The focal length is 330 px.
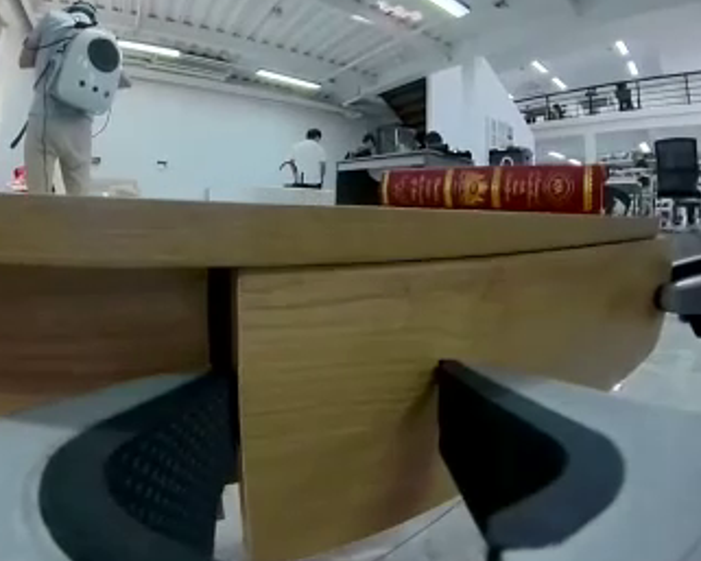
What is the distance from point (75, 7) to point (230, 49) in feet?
11.207

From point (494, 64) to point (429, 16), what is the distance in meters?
1.318

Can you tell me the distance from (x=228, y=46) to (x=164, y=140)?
6.182ft

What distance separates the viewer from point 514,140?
585.5 cm

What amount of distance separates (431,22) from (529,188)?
4.535 m

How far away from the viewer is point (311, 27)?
144.47 inches

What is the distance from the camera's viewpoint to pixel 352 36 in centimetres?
390.6

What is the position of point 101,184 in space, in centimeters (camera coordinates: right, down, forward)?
(-272.5, -92.7, 297.1)

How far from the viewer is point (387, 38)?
3923 millimetres

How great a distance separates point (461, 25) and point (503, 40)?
601mm

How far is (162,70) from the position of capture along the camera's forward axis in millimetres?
4140

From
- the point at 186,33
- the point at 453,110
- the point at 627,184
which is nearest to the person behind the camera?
the point at 627,184

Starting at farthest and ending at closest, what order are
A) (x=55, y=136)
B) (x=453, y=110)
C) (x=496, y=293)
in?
(x=453, y=110)
(x=55, y=136)
(x=496, y=293)

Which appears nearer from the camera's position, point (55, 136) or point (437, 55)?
point (55, 136)

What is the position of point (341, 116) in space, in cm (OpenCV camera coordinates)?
(-16.9, -321.9, 596.1)

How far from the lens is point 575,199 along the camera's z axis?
0.283m

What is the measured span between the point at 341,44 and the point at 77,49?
4.301 metres

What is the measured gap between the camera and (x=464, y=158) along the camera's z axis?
175.7 cm

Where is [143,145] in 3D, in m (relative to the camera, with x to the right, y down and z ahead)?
(-3.367, -2.045, 4.453)

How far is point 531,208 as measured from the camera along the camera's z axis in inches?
12.37

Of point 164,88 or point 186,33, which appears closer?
point 186,33

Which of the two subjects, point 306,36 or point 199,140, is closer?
point 306,36

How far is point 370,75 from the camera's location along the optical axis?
5.314m
